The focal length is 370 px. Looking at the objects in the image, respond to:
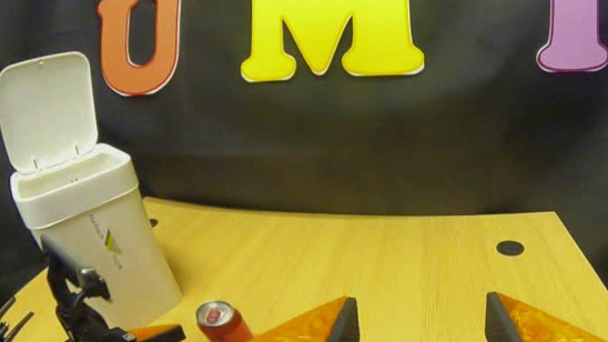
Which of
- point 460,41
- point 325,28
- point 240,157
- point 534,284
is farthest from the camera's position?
point 240,157

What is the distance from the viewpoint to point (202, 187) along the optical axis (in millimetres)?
868

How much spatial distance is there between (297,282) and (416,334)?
0.762ft

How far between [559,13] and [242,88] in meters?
0.643

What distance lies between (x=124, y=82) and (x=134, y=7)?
204mm

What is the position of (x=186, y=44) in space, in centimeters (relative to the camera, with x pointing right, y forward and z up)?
(-27.3, 70.3, 29.1)

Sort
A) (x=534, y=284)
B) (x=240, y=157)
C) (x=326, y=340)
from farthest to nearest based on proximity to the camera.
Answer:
(x=240, y=157)
(x=534, y=284)
(x=326, y=340)

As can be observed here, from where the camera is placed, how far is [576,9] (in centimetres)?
43.8

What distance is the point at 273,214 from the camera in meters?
0.852

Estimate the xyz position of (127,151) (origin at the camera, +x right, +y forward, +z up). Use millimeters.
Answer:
(-487, 871, 45)

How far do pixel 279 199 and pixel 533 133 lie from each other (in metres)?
0.579

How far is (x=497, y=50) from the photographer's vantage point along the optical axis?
1.735 ft

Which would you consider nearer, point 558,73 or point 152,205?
point 558,73

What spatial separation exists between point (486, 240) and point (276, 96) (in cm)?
53.9

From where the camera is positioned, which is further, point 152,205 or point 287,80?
point 152,205

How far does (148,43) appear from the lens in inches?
28.66

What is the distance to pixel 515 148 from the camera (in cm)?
61.1

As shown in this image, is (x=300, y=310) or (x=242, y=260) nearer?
(x=300, y=310)

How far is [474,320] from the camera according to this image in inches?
17.70

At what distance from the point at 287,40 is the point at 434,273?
561 millimetres

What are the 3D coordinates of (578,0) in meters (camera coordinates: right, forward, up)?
(0.473, 0.429, 0.358)

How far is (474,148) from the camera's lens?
63.6 cm

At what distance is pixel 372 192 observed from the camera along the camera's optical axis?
0.753 meters
